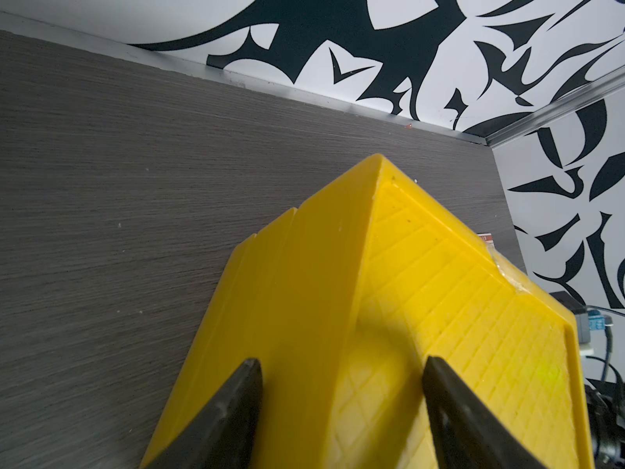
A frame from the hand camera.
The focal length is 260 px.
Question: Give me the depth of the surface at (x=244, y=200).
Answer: 31 centimetres

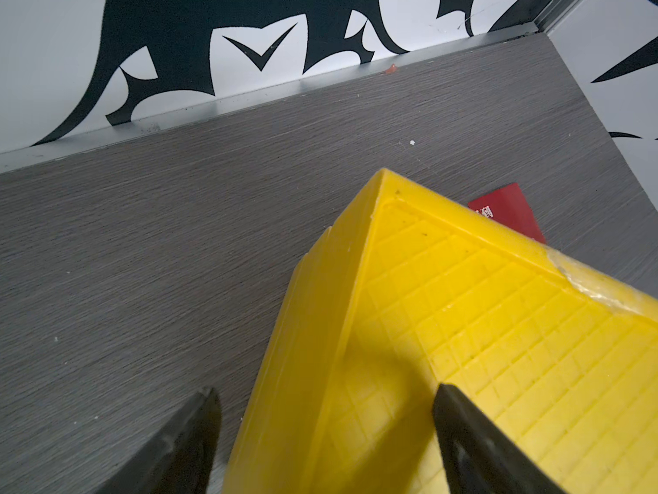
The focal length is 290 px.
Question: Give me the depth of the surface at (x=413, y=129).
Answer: 41 centimetres

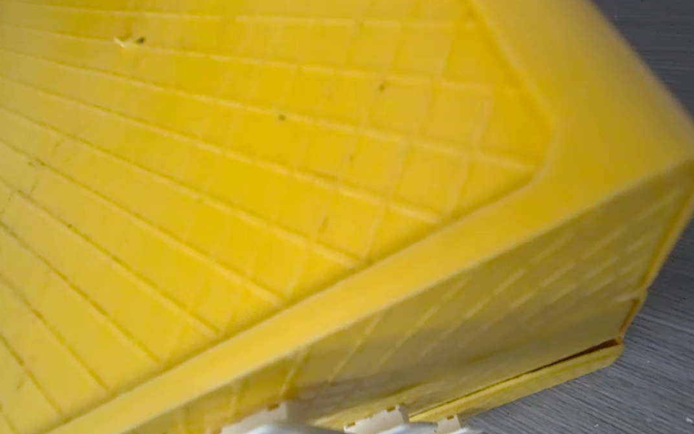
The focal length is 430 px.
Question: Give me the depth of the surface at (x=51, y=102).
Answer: 13 centimetres

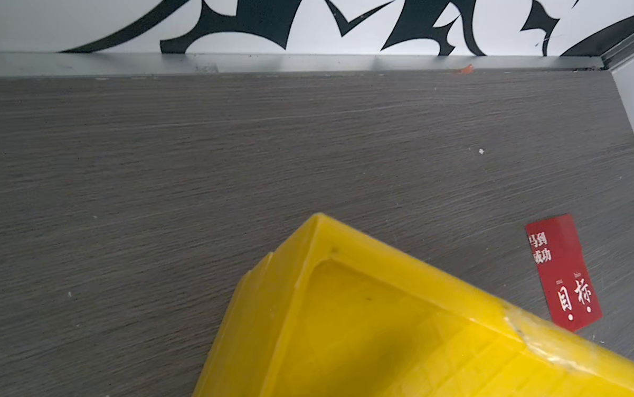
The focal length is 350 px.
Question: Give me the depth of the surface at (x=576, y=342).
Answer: 13 centimetres

